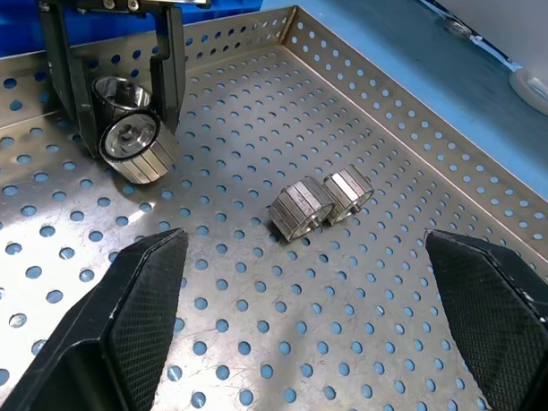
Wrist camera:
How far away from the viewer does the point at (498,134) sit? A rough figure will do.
405 mm
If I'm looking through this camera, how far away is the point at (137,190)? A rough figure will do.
189 mm
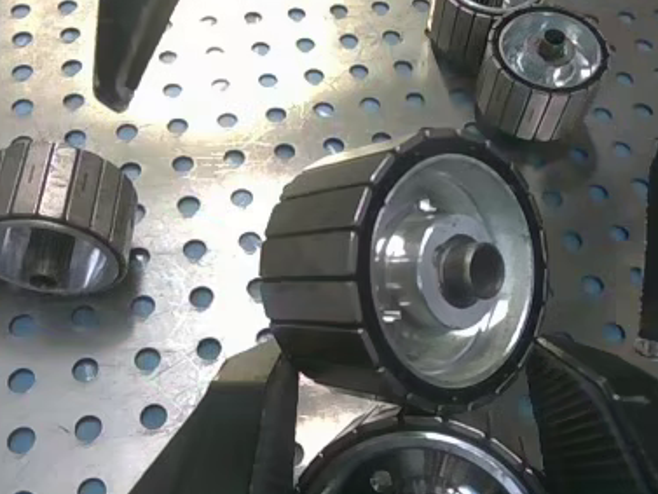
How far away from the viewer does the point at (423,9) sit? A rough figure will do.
245 mm
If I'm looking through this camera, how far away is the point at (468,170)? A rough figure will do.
96 mm
